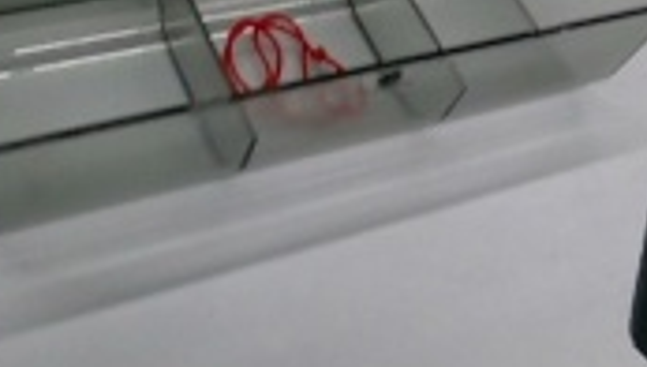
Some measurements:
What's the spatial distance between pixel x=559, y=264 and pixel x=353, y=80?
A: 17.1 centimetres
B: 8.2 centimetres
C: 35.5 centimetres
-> B: 8.2 centimetres
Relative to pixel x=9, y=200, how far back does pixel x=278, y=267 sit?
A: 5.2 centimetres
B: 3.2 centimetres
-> B: 3.2 centimetres
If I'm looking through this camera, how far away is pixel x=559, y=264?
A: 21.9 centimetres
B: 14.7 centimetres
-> A: 21.9 centimetres
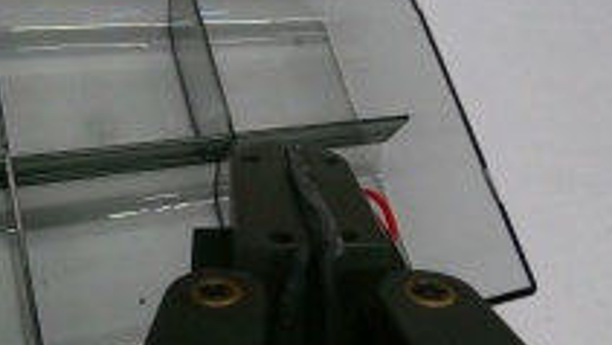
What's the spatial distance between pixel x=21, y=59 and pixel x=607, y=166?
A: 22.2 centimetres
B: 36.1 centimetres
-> A: 22.2 centimetres
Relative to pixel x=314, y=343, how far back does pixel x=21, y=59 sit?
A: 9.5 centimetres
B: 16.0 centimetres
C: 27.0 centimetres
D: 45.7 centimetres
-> A: 9.5 centimetres
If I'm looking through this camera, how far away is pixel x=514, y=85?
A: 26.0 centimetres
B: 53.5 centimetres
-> A: 26.0 centimetres
